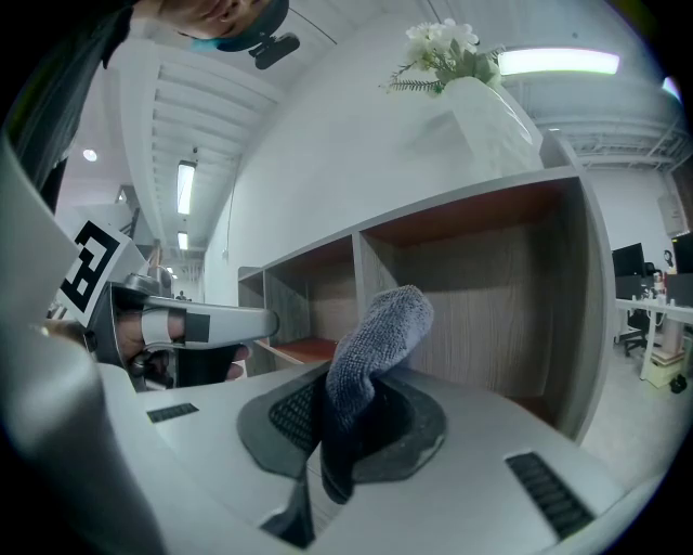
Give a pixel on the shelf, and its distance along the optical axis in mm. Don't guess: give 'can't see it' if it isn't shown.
<475, 283>, 222 mm
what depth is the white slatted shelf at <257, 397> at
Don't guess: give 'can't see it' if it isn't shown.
can't see it
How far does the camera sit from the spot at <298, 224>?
519 mm.
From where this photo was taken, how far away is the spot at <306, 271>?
459 mm.
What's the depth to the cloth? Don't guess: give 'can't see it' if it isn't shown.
84 mm.
